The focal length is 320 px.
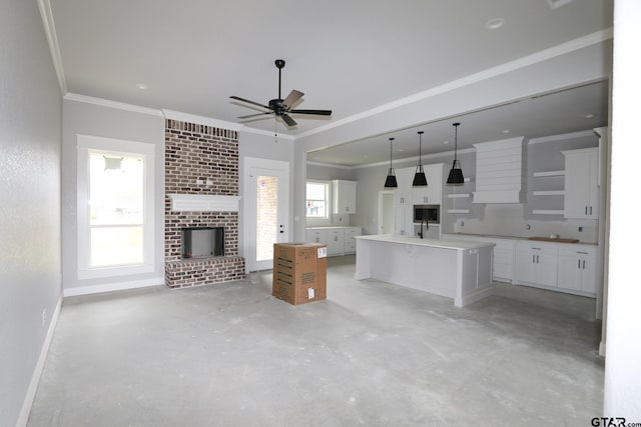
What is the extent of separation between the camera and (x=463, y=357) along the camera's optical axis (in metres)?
2.96

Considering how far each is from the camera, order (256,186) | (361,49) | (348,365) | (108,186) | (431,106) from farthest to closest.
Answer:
(256,186) → (108,186) → (431,106) → (361,49) → (348,365)

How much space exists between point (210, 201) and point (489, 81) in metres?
4.59

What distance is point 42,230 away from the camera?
2807 millimetres

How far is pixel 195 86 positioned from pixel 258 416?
3925 millimetres

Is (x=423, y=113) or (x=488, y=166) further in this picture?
(x=488, y=166)

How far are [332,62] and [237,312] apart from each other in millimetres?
3201

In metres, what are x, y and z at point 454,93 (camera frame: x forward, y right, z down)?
(4.01, 1.67, -1.50)

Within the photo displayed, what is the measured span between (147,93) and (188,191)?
169cm

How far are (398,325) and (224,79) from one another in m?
3.66

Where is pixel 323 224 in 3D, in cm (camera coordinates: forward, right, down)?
(973, 8, 33)

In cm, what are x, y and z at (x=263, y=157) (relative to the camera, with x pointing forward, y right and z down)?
(652, -115, -114)

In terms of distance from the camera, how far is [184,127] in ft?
18.2

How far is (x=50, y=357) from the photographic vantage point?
2.83 m

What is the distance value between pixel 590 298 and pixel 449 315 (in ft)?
9.18

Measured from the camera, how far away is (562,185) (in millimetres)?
5988

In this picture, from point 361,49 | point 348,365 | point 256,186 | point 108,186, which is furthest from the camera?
point 256,186

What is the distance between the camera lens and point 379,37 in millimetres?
3049

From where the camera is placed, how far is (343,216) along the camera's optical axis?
10.2 m

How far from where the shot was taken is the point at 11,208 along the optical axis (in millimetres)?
1792

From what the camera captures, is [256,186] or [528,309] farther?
[256,186]

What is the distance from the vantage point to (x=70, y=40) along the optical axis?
3162 mm

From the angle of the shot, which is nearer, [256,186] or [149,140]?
[149,140]
